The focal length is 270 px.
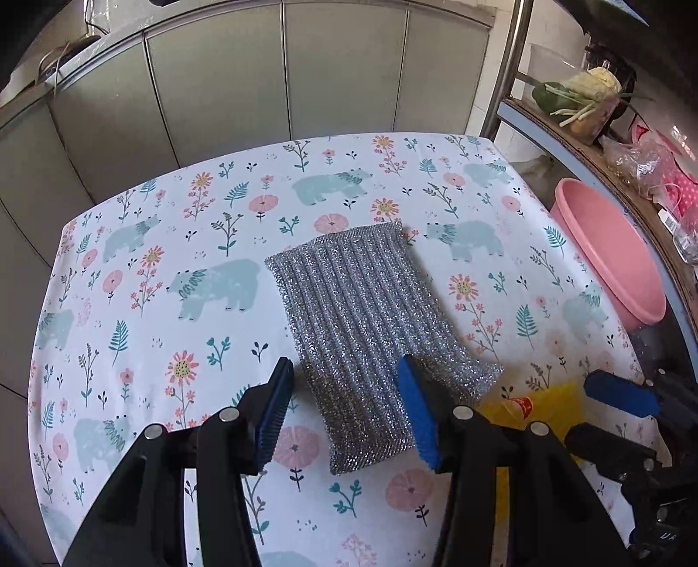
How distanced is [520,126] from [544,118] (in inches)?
2.43

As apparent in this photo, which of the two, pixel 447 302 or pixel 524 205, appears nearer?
pixel 447 302

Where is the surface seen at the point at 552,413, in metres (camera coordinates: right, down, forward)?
(0.106, 0.060, 0.099)

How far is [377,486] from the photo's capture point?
0.10 metres

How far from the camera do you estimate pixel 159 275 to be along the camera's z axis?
0.15 metres

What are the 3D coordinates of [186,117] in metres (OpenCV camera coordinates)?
(-0.485, -0.544, 0.570)

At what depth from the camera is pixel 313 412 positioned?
0.12 meters

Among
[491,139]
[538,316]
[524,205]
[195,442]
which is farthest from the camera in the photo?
[491,139]

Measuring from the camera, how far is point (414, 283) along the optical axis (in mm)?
156

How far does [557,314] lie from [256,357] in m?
0.20

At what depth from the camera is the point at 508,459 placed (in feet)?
0.20

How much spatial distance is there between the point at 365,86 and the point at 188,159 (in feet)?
2.09

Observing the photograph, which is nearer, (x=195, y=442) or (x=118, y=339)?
(x=195, y=442)

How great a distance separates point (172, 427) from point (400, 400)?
11.9cm

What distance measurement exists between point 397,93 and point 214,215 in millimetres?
916

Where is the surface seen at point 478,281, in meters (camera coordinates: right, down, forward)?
(0.087, -0.010, 0.163)

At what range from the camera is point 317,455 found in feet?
0.35

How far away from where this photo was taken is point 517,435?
67 millimetres

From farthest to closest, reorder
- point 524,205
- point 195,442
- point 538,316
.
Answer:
1. point 524,205
2. point 538,316
3. point 195,442

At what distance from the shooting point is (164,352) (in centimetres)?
12.7

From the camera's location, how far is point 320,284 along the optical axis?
151 mm

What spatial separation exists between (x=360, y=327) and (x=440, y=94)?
3.542 ft

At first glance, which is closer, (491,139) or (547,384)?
(547,384)
